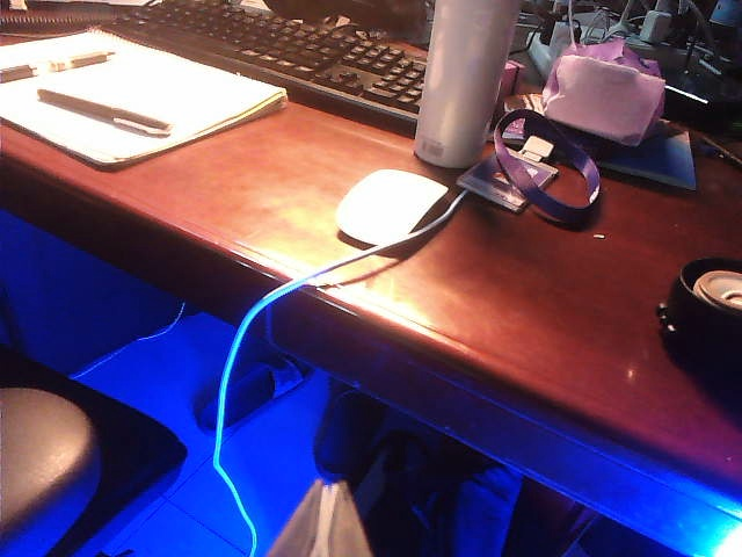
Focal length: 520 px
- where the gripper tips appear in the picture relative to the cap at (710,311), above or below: below
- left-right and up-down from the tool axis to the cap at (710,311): right by 18.2 centimeters / down by 7.2 centimeters
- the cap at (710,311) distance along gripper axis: 17.5 centimeters
